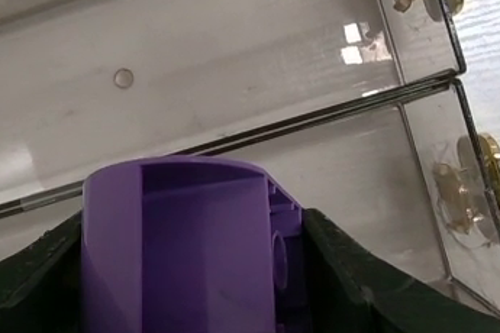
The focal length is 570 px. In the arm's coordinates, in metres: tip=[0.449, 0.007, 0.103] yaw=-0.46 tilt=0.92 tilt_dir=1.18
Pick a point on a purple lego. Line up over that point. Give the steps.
Purple lego: at (193, 258)
Spot straight below the gripper: (199, 218)
Gap right in the image ≈ 0.004 m
Gap up in the image ≈ -0.004 m
Image right, in the arm's axes = (cos(yaw), sin(yaw)) = (cos(-0.46), sin(-0.46)) = (0.896, -0.444)
Image up, in the arm's axes = (-sin(yaw), cos(yaw)) = (0.444, 0.896)
Move = gap right × image right + gap up × image up = 0.004 × (0.896, -0.444) + (-0.004) × (0.444, 0.896) = (0.002, -0.005) m
Target = tip + move = (0.449, 0.007) + (0.002, -0.005) = (0.451, 0.002) m
Length of the move = √(0.002² + (-0.005)²) = 0.005 m
Lined up to begin with (within 0.02 m)? 0.005 < 0.02, so yes
